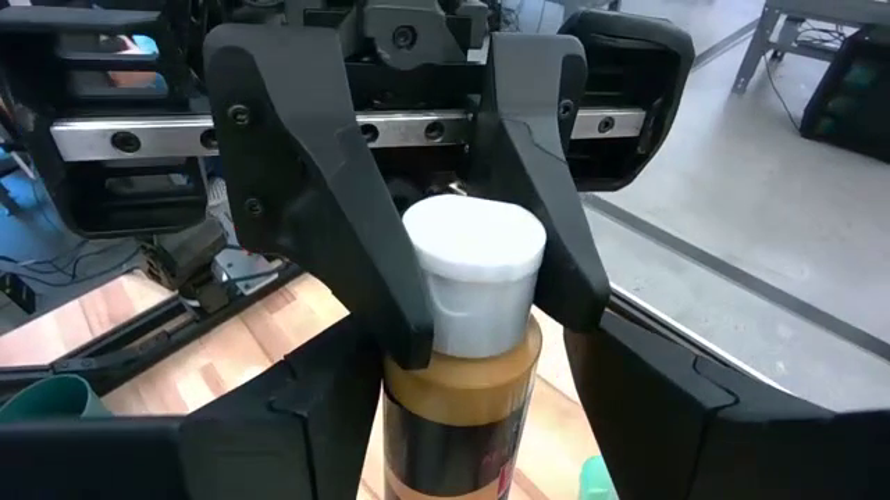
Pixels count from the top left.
[INFO] the brown paint bottle at [466, 349] side-to-side offset: left: 0.6 centimetres
[INFO] the brown paint bottle at [466, 349] depth: 7.9 centimetres
